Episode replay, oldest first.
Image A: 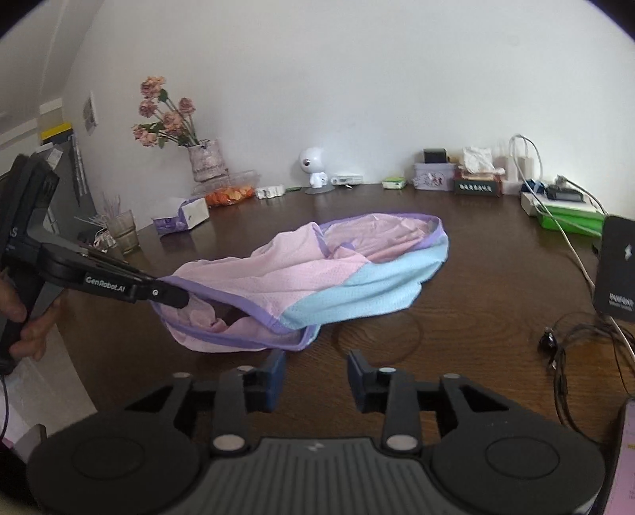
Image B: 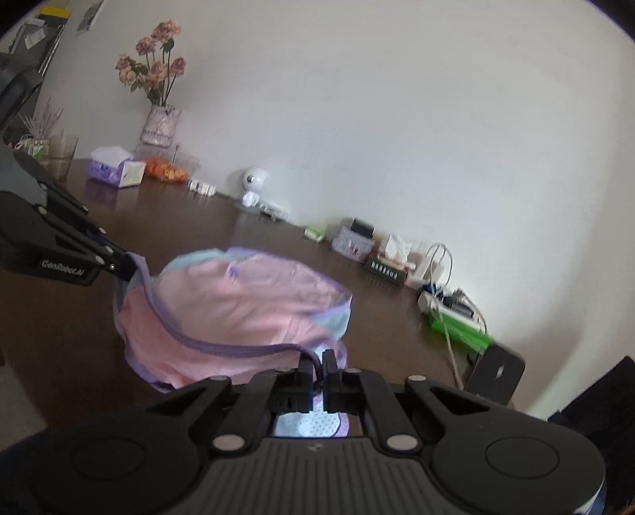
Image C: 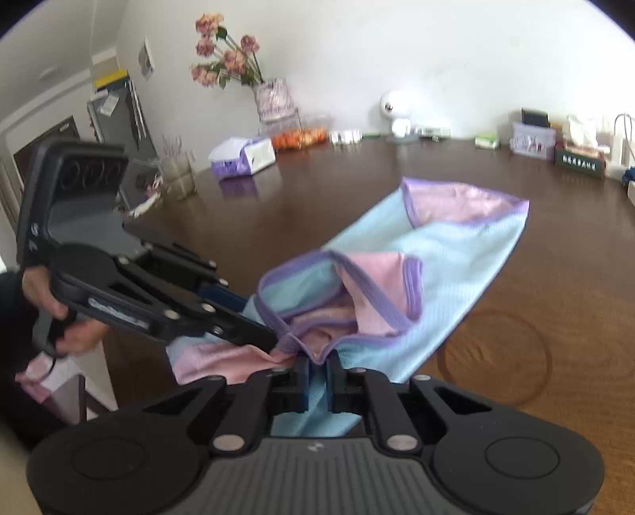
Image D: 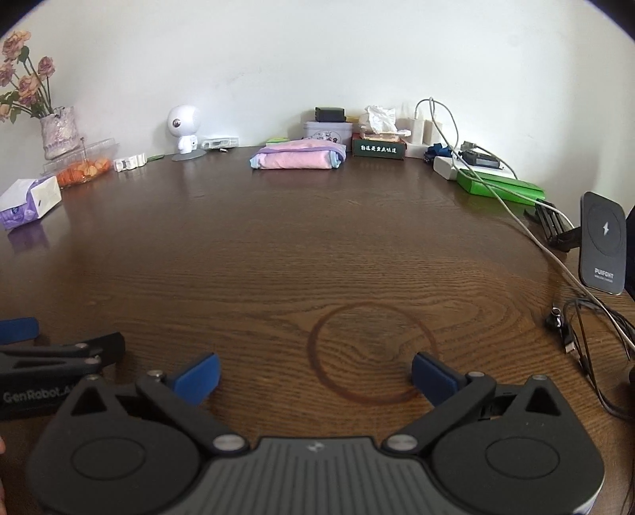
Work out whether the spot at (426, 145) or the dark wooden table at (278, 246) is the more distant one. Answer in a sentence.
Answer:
The spot at (426, 145) is further away.
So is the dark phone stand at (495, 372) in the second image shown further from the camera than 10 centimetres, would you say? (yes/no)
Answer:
Yes
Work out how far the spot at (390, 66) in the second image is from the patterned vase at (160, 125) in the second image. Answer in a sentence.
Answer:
My estimate is 77.7 centimetres.
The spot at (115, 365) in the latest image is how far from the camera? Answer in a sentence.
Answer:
It's roughly 14.9 centimetres from the lens.
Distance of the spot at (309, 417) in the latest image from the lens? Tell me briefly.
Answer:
About 13.1 centimetres from the camera.
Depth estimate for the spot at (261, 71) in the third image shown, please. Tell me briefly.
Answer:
89.6 centimetres or so.
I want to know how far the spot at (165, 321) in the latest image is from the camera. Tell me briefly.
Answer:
About 18.1 centimetres.
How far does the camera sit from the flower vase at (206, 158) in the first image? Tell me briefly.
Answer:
Looks like 96.1 centimetres.
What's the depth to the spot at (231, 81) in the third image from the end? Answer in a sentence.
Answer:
I'd estimate 79.7 centimetres.
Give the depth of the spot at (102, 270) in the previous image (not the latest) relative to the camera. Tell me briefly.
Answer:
Roughly 12.8 centimetres from the viewpoint.
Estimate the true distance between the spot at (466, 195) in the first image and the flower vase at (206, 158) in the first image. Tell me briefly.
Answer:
About 87.6 centimetres apart.
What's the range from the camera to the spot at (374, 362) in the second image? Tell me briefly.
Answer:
Roughly 35.1 centimetres.
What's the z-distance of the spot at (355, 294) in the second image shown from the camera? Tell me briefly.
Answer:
Roughly 53.6 centimetres.
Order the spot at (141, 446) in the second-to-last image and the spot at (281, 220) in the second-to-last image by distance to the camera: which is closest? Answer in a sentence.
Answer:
That would be the spot at (141, 446) in the second-to-last image.
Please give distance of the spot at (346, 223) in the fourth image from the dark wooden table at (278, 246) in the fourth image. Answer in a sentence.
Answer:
My estimate is 7.8 centimetres.
